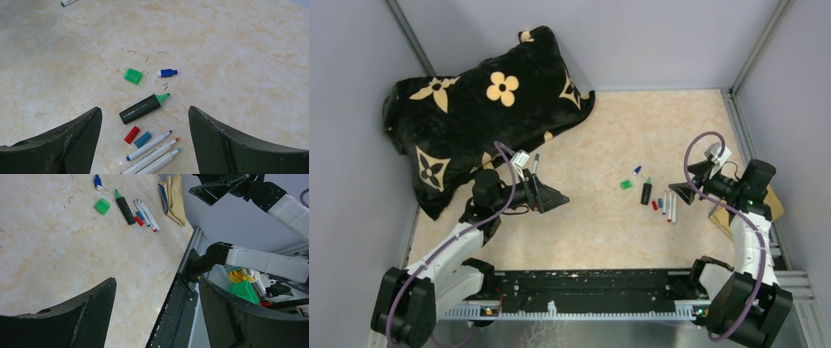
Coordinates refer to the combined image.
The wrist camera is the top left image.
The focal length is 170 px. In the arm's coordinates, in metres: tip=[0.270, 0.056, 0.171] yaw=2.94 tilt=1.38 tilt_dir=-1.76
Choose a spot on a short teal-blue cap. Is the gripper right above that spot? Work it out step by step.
Short teal-blue cap: pixel (142, 139)
Going straight down, the gripper lands at: (150, 145)
Error right in the picture: about -0.012 m
Error up in the picture: about 0.010 m
Picture right, in the arm's axes = (cos(yaw), sin(yaw)) = (cos(2.94), sin(2.94)) = (-0.980, 0.200)
Picture up, in the arm's axes = (-sin(yaw), cos(yaw)) = (-0.200, -0.980)
Move = error right * picture right + error up * picture up = -0.012 * (-0.980, 0.200) + 0.010 * (-0.200, -0.980) = (0.010, -0.012) m
Target = tip + move = (0.270, 0.056) + (0.010, -0.012) = (0.280, 0.044) m
Distance to move = sqrt(0.010^2 + (-0.012)^2) = 0.016 m
Lined up (within 0.02 m)? 0.016 < 0.02, so yes
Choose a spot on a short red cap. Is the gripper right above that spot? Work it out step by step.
Short red cap: pixel (131, 135)
Going straight down, the gripper lands at: (150, 145)
Error right in the picture: about -0.031 m
Error up in the picture: about 0.018 m
Picture right, in the arm's axes = (cos(yaw), sin(yaw)) = (cos(2.94), sin(2.94)) = (-0.980, 0.200)
Picture up, in the arm's axes = (-sin(yaw), cos(yaw)) = (-0.200, -0.980)
Move = error right * picture right + error up * picture up = -0.031 * (-0.980, 0.200) + 0.018 * (-0.200, -0.980) = (0.027, -0.024) m
Target = tip + move = (0.270, 0.056) + (0.027, -0.024) = (0.297, 0.032) m
Distance to move = sqrt(0.027^2 + (-0.024)^2) = 0.036 m
Lined up (within 0.02 m)? 0.036 >= 0.02, so no
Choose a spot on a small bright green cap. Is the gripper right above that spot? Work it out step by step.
Small bright green cap: pixel (133, 75)
Going straight down, the gripper lands at: (150, 145)
Error right in the picture: about -0.033 m
Error up in the picture: about 0.130 m
Picture right, in the arm's axes = (cos(yaw), sin(yaw)) = (cos(2.94), sin(2.94)) = (-0.980, 0.200)
Picture up, in the arm's axes = (-sin(yaw), cos(yaw)) = (-0.200, -0.980)
Move = error right * picture right + error up * picture up = -0.033 * (-0.980, 0.200) + 0.130 * (-0.200, -0.980) = (0.006, -0.134) m
Target = tip + move = (0.270, 0.056) + (0.006, -0.134) = (0.276, -0.078) m
Distance to move = sqrt(0.006^2 + (-0.134)^2) = 0.134 m
Lined up (within 0.02 m)? 0.134 >= 0.02, so no
